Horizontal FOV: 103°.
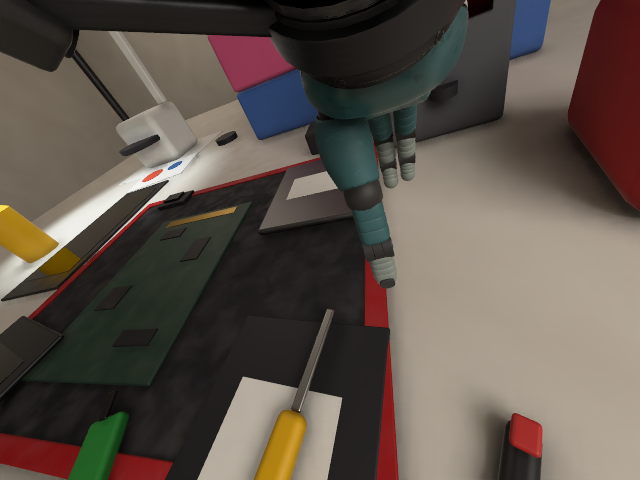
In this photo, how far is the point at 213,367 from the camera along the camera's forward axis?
0.960ft

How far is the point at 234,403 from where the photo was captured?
0.247 metres

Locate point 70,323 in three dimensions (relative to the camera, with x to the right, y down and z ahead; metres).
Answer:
(-0.454, 0.152, 0.462)

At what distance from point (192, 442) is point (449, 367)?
0.243m

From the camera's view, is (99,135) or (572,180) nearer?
(572,180)

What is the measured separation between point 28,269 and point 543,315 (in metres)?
1.227

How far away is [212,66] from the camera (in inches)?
97.41

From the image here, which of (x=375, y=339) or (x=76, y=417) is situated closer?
(x=375, y=339)

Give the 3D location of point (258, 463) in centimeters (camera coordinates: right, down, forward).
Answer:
(-5.0, 18.0, 20.5)

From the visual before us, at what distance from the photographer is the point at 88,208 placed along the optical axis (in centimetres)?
110.3

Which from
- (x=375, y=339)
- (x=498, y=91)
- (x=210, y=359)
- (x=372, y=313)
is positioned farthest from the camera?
(x=498, y=91)

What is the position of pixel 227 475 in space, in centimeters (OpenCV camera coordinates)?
(-7.5, 19.1, 20.6)

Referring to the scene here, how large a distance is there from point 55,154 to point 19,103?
1.363ft

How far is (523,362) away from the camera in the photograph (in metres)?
0.207

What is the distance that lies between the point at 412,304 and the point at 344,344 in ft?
0.283

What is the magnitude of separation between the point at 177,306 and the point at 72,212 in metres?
1.204

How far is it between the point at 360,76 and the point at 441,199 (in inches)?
13.88

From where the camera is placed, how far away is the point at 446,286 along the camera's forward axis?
10.97 inches

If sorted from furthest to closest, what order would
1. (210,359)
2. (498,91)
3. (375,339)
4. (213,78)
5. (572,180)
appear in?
1. (213,78)
2. (498,91)
3. (572,180)
4. (210,359)
5. (375,339)

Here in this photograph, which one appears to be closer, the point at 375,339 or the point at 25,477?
the point at 375,339

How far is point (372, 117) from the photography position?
0.174 meters

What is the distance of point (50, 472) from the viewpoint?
0.855 feet

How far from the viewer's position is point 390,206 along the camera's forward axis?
0.414m
